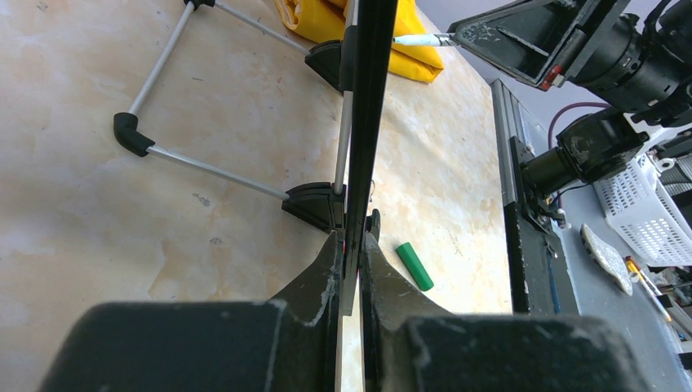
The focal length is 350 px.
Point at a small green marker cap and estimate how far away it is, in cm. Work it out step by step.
Pixel: (405, 251)
Opposite edges: (401, 245), (429, 288)
Apparent size = √((429 − 401)² + (288 − 245)²) = 51 px
True size ≈ 4.1 cm
Distance = focal length × true size ÷ apparent size = 350 × 4.1 ÷ 51 = 28.1 cm
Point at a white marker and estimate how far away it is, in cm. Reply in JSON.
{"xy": [416, 40], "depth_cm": 29.3}
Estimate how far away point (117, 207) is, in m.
0.166
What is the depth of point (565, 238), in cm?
56.4
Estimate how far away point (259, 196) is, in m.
0.222
